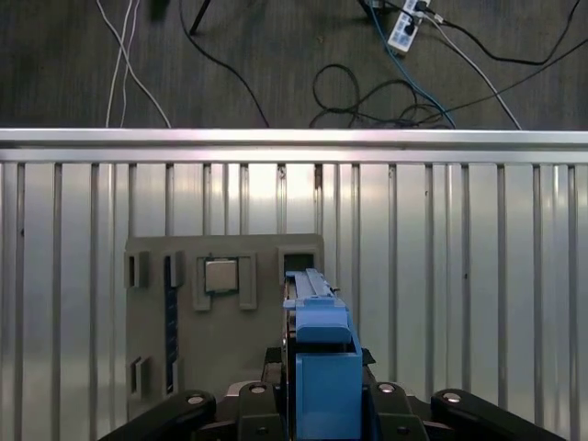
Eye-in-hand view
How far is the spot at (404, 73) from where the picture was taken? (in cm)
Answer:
125.4
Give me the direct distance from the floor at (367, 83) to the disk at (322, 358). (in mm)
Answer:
1279
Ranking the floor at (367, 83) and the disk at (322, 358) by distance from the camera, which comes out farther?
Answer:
floor
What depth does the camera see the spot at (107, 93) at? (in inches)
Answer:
48.9
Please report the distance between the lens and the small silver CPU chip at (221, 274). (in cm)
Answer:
37.3
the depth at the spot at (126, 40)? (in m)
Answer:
1.246
